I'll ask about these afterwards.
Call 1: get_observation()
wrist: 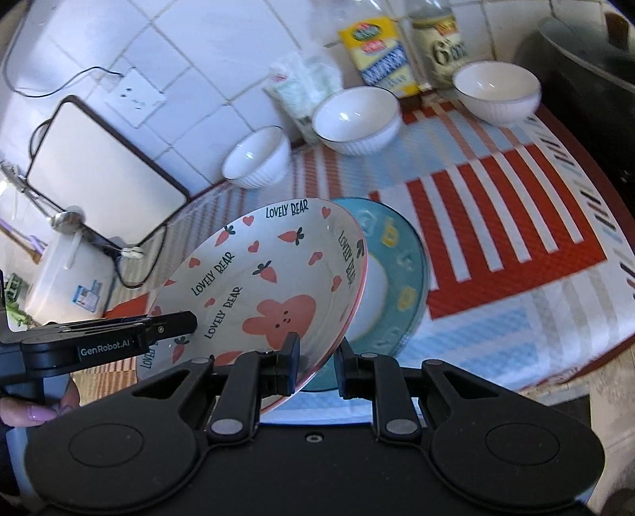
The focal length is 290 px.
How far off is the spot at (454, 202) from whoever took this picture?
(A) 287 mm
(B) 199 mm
(A)
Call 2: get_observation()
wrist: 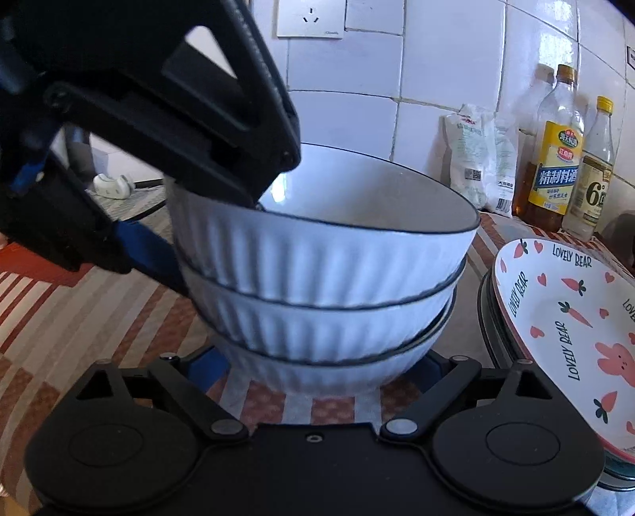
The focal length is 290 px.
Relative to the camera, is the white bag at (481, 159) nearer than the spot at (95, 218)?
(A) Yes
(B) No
(B)
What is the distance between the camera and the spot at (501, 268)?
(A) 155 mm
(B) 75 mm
(A)
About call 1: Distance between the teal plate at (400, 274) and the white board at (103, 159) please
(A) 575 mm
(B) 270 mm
(A)
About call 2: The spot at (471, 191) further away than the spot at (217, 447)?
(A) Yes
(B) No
(A)
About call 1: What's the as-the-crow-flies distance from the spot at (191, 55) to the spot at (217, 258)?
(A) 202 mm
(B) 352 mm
(B)
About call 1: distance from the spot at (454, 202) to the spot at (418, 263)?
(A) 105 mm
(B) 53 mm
(A)
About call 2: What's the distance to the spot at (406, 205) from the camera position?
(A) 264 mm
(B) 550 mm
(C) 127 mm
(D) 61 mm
(C)
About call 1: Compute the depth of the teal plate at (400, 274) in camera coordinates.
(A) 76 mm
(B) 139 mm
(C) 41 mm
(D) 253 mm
(D)
